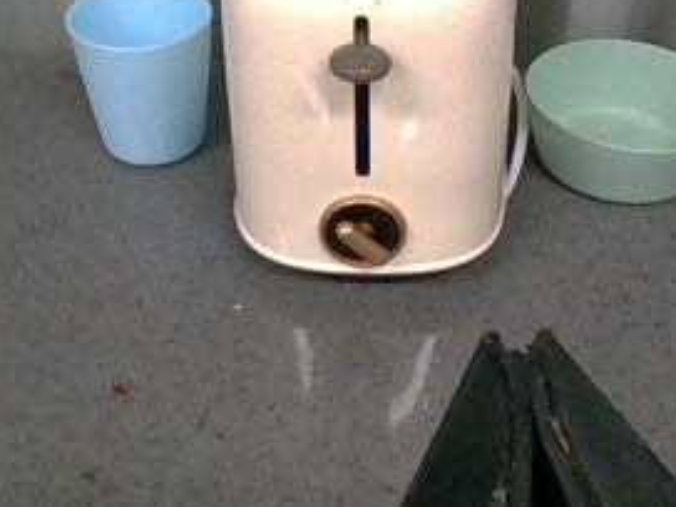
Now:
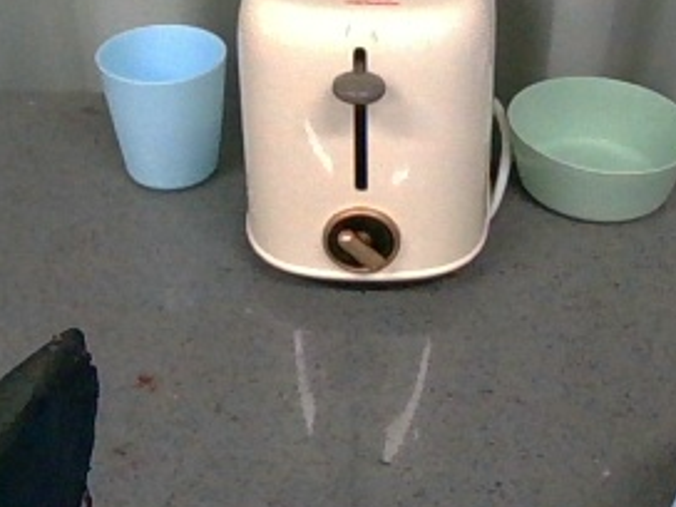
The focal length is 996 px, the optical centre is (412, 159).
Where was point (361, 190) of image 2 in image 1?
[362, 175]
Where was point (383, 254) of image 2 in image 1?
[387, 246]
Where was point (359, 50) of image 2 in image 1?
[360, 19]
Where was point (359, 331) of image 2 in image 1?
[360, 331]
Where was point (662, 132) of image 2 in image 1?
out of view
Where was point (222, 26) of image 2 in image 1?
out of view
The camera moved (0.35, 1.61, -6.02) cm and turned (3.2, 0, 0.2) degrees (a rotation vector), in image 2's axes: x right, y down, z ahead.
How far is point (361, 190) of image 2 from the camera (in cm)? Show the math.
Same point in image 1: (362, 175)
Lens distortion: small
Without the rotation = (362, 175) rotated by (-3.2, 0, -0.2) degrees = (362, 231)
Shift in y = 231 - 190 = 41 px
Pixels from centre = 231 - 159 = 72 px
Depth = (focal length * move down - pixels from centre * move ahead) / shift = (996 * 1.61 - 72 * (-6.02)) / 41 = (1603.56 - (-433.44)) / 41 = 2037 / 41 = 49.7 cm
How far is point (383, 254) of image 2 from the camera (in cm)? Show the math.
Same point in image 1: (387, 246)
Lens distortion: small
Without the rotation = (387, 246) rotated by (-3.2, 0, -0.2) degrees = (387, 302)
Shift in y = 302 - 254 = 48 px
Pixels from centre = 302 - 159 = 143 px
Depth = (focal length * move down - pixels from centre * move ahead) / shift = (996 * 1.61 - 143 * (-6.02)) / 48 = (1603.56 - (-860.86)) / 48 = 2464.42 / 48 = 51.3 cm
